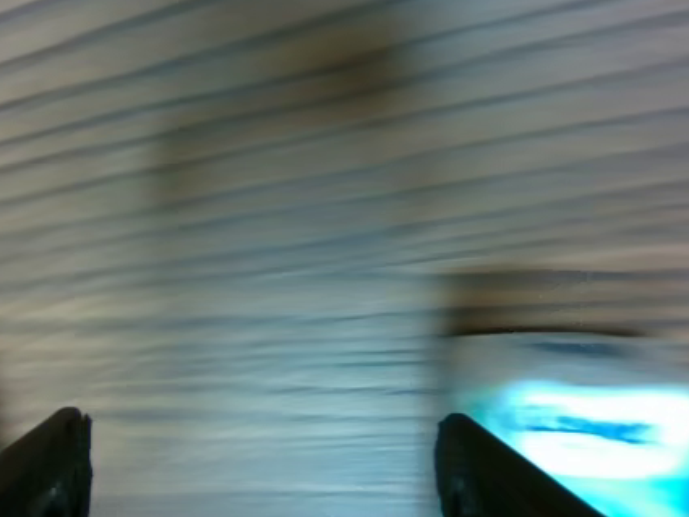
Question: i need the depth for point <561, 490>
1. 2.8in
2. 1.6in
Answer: 1. 2.8in

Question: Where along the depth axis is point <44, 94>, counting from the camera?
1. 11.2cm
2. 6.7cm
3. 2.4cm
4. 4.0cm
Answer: 1. 11.2cm

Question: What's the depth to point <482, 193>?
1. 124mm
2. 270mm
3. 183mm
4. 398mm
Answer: 1. 124mm

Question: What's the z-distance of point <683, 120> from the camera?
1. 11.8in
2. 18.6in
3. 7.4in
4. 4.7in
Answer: 4. 4.7in

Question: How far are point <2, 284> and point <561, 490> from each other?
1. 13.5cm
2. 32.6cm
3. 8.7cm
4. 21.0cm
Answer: 1. 13.5cm

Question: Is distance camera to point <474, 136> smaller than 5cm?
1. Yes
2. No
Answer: 2. No

